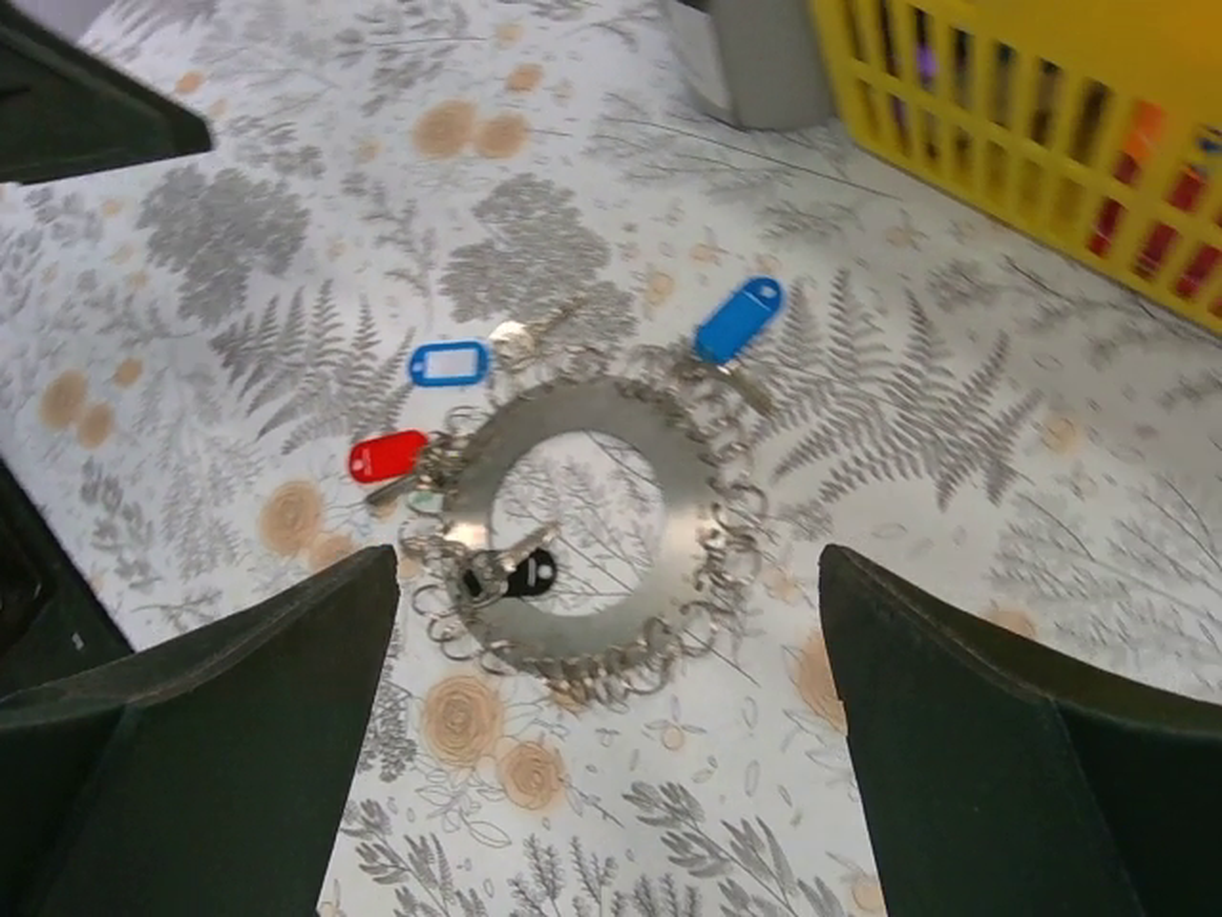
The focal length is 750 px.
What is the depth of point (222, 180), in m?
0.489
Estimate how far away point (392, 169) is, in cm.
44.1
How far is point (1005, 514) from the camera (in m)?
0.287
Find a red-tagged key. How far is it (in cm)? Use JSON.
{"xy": [388, 457], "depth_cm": 38.4}
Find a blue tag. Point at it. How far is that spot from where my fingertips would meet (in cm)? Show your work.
Where the fingertips would meet: pixel (604, 563), depth ≈ 14.9 cm
Blue tag: pixel (757, 300), depth ≈ 34.2 cm
Ahead = object depth − fingertip depth = 34.2 − 14.9 = 19.3 cm
Right of the fingertips ≈ 6.8 cm
Down from the fingertips ≈ -9.5 cm
Straight-line distance = √(ahead² + right² + down²) = √(19.3² + 6.8² + (-9.5)²) = 22.6 cm
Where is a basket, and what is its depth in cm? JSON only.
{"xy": [1066, 115], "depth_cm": 22.8}
